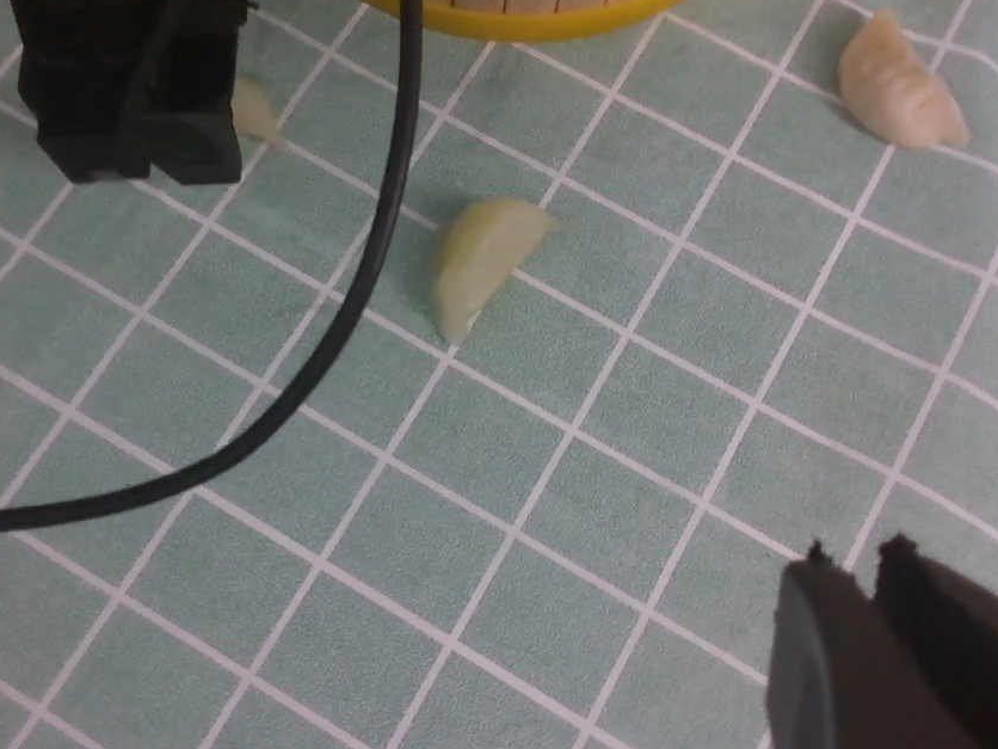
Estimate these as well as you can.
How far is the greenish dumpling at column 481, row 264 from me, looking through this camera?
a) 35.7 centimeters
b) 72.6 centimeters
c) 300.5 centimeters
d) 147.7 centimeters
a) 35.7 centimeters
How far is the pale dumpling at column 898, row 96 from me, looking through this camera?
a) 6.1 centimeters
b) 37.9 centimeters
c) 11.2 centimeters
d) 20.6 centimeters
b) 37.9 centimeters
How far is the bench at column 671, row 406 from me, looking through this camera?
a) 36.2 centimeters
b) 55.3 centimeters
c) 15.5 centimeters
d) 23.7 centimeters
a) 36.2 centimeters
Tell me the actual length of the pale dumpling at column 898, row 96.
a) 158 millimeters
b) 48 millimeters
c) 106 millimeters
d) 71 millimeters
b) 48 millimeters
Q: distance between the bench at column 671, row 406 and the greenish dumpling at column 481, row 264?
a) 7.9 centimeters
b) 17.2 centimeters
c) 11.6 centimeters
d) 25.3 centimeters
a) 7.9 centimeters
